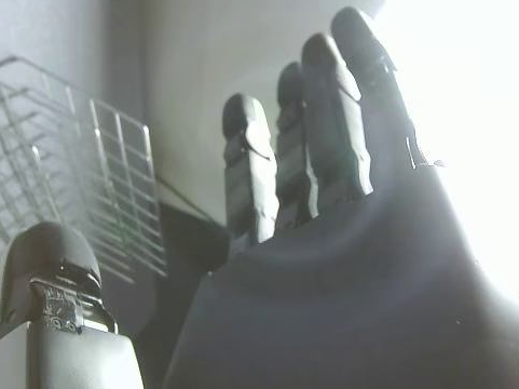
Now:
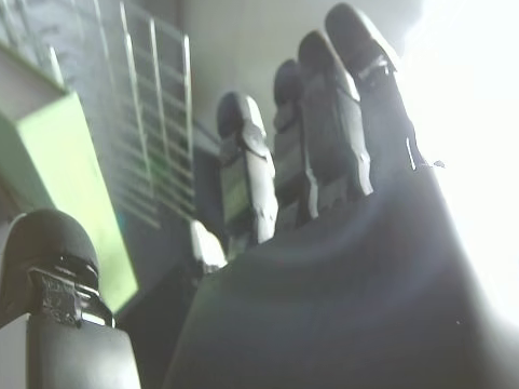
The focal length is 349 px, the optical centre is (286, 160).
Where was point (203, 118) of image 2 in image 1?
[171, 178]
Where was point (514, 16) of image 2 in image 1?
[426, 83]
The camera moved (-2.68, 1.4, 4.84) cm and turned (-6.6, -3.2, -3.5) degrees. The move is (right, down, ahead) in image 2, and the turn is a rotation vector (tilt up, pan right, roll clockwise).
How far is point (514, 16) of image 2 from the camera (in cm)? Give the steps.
Match in image 1: (426, 83)
Lens distortion: small
With the camera's turn undone = (426, 83) rotated by (6.6, 3.2, 3.5) degrees = (460, 47)
Shift in x = 460 − 514 = -54 px
Pixels from centre = 460 − 286 = 174 px
Depth = (focal length × move right − pixels from centre × move ahead) ÷ shift = (349 × (-2.68) − 174 × 4.84) ÷ (-54) = (-935.32 − 842.16) ÷ (-54) = -1777.48 ÷ (-54) = 32.9 cm
